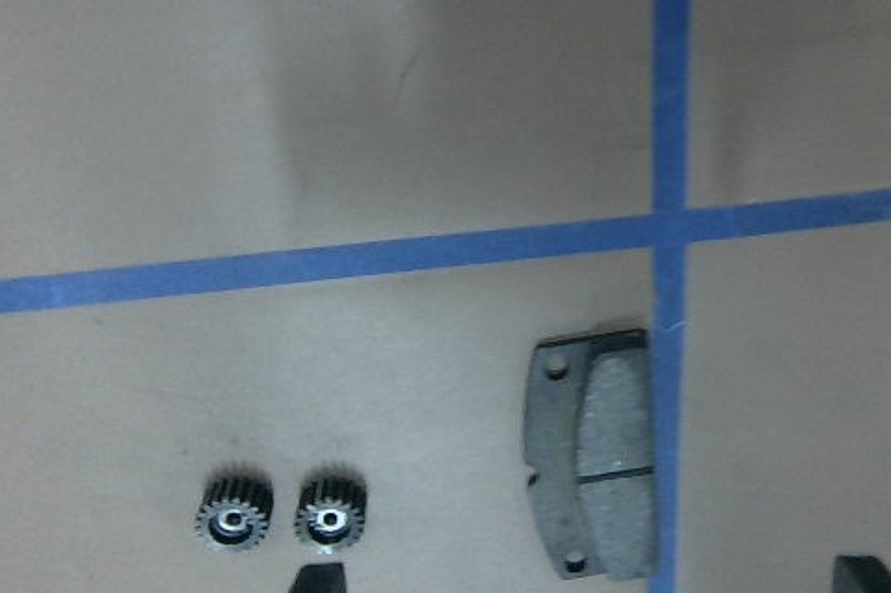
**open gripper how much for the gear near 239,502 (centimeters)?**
About 2.1 centimeters.

